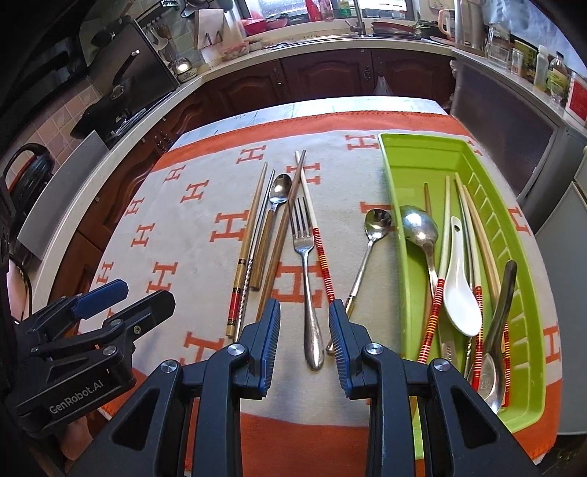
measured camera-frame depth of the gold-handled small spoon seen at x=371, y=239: 206 millimetres
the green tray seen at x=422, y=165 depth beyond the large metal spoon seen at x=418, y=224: 53 millimetres
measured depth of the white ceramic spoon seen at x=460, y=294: 148 millimetres
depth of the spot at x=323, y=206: 242 millimetres
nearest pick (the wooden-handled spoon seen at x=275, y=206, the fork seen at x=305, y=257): The fork
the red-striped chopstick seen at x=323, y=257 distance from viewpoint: 202 millimetres
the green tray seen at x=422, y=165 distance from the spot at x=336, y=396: 270 millimetres
